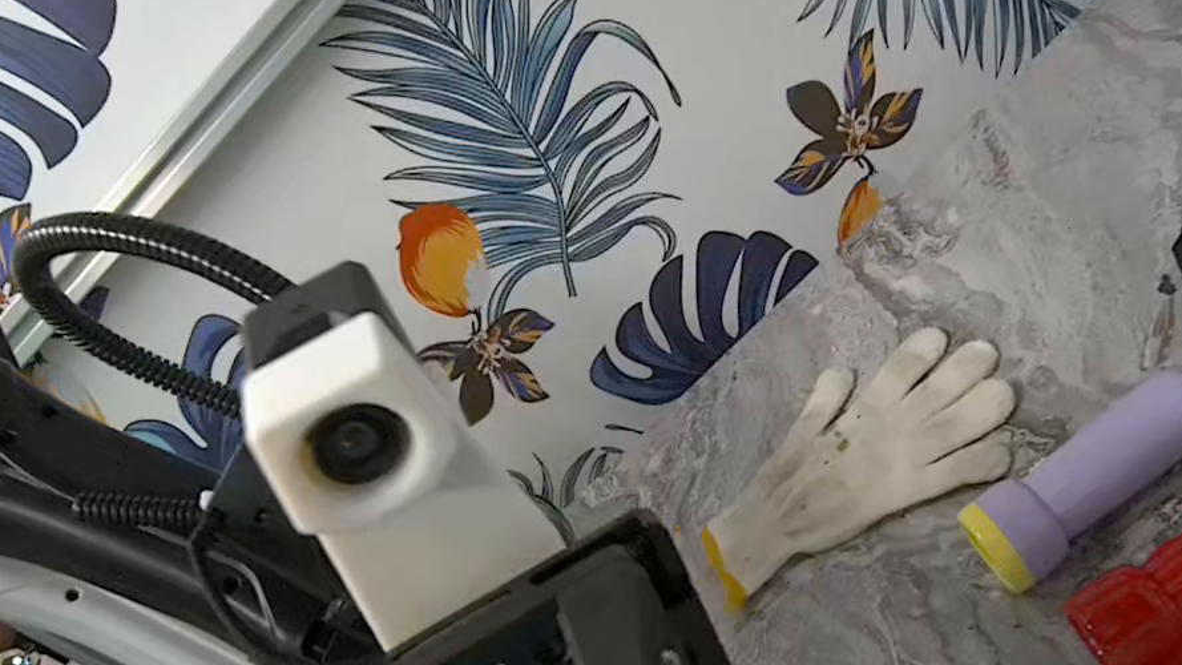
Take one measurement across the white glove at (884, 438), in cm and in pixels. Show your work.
Physical size ≈ 20.8 cm
Endpoints: (706, 529), (1000, 380)
Apparent size = √((1000 - 706)² + (529 - 380)²) = 330 px
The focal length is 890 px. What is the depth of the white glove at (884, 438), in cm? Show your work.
Distance = focal length · physical size / apparent size = 890 · 20.8 / 330 = 56.1 cm
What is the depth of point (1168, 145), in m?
0.561
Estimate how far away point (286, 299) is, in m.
0.201
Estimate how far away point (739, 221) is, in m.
0.778
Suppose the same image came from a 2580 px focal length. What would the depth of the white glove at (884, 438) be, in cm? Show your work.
Distance = focal length · physical size / apparent size = 2580 · 20.8 / 330 = 162.6 cm
